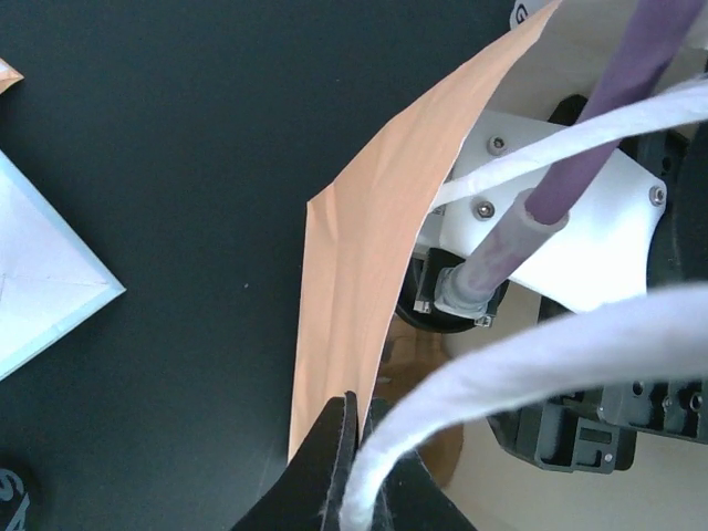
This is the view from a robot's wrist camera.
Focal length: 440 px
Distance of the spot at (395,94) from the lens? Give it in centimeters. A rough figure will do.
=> 42cm
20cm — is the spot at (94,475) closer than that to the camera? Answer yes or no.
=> No
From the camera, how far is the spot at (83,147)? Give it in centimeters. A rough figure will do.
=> 36cm
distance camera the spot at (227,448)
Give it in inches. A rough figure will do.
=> 13in
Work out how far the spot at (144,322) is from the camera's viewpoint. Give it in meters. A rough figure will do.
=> 0.34m
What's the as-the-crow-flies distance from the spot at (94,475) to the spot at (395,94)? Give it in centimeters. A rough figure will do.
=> 41cm
